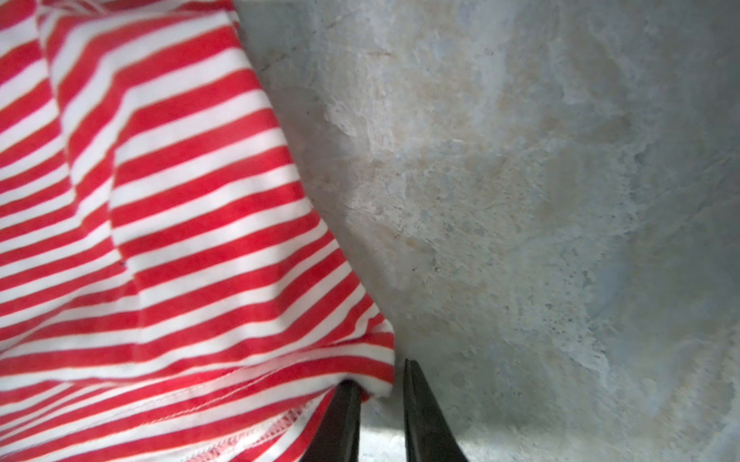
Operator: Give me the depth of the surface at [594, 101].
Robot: Looks like 85 mm.
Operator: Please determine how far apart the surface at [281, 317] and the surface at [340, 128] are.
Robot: I'd say 65 mm.
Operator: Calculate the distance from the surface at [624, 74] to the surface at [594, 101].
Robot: 12 mm
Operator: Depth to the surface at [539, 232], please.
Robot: About 88 mm from the camera.
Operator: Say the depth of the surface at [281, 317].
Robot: The depth is 89 mm.
